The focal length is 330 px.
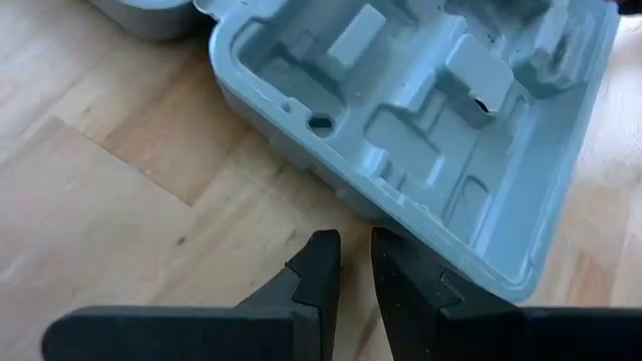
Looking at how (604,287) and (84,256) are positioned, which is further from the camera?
(604,287)

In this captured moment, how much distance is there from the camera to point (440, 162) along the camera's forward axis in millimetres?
119

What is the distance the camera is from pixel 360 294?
0.105 m

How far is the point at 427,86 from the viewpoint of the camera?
0.373ft

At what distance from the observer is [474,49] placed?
0.119 m

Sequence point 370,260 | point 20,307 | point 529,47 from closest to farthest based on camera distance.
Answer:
point 20,307, point 370,260, point 529,47

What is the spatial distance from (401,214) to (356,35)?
5.8cm

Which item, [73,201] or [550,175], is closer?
[73,201]

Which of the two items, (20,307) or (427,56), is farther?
(427,56)

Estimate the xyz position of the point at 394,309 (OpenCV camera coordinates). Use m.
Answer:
(0.017, 0.031, 0.079)

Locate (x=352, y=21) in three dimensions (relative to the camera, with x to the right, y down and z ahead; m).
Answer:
(0.009, -0.052, 0.104)

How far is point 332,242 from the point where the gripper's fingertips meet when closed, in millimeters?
21

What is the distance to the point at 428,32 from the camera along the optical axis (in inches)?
4.79

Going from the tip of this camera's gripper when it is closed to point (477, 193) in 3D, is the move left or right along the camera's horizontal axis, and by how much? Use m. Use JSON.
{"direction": "right", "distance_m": 0.049}

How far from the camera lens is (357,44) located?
10.3 centimetres

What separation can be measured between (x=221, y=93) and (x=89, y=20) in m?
0.041

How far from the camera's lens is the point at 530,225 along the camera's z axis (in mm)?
113

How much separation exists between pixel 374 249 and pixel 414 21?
0.285 feet

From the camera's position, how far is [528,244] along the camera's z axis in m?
0.110

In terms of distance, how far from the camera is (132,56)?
9.4cm

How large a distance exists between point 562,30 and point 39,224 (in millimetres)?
192

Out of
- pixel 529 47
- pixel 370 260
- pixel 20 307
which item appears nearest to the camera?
pixel 20 307

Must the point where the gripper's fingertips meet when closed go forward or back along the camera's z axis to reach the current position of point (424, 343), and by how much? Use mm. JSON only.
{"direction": "back", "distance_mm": 47}

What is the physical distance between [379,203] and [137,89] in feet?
0.250

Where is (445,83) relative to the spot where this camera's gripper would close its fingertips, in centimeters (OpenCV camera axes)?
(3.5, -5.6, 0.9)

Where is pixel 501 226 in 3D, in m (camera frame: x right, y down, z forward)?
(0.066, 0.016, 0.120)
